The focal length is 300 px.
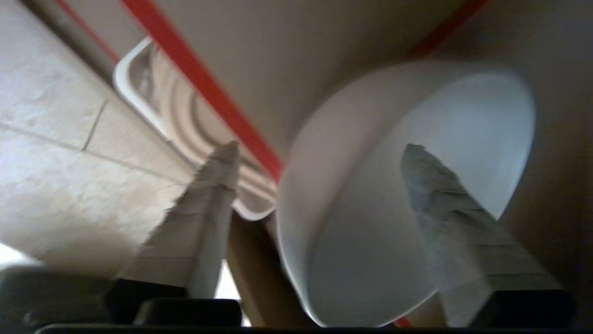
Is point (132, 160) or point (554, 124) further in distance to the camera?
point (132, 160)

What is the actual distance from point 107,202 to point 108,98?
0.683 feet

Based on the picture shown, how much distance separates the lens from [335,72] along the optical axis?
150mm

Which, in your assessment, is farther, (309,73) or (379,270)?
(379,270)

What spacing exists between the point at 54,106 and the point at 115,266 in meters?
0.357

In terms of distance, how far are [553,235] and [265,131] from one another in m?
0.340

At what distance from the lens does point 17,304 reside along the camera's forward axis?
59.7 cm

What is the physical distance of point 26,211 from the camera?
545 mm

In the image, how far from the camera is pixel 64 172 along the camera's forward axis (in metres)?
0.548

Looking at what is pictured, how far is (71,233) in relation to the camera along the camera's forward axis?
59.3cm

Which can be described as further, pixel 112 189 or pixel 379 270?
pixel 112 189

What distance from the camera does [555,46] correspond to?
0.708 feet

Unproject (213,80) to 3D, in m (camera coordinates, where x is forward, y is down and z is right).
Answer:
(0.127, -0.038, -0.035)

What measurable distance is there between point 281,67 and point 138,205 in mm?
603

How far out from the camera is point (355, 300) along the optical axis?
15.1 centimetres

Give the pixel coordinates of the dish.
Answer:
(370, 195)

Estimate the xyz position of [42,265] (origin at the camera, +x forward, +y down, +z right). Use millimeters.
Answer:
(592, 188, -504)

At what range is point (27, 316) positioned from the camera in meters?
0.608
